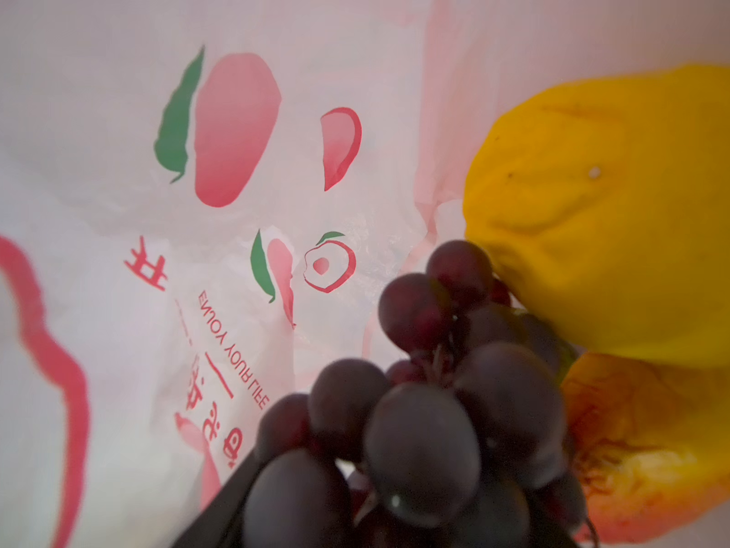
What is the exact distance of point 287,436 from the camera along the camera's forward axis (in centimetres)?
7.3

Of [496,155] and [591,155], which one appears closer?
[591,155]

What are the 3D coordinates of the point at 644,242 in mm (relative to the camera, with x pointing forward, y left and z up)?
(69, -64, 7)

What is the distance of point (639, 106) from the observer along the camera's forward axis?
7.0 centimetres

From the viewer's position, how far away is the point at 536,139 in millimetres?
85

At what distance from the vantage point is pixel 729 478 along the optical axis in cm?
8.3

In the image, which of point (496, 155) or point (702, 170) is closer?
point (702, 170)

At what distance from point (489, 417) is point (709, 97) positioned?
0.082m

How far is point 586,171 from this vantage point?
0.075 meters

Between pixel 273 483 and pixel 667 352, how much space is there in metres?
0.099

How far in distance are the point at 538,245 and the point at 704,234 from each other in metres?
0.032

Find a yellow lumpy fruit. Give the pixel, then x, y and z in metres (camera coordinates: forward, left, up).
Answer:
(647, 213), at (0.067, -0.064, 0.013)

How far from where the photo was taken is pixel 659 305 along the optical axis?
72mm

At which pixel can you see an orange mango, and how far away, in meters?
(685, 451), 0.084 meters

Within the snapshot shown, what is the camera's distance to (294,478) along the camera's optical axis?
0.062 m

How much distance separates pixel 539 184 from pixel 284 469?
3.55 inches

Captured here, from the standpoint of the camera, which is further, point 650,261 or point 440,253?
point 440,253

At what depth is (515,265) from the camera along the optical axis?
0.091 metres

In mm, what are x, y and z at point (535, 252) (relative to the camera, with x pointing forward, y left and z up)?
(85, -48, 6)
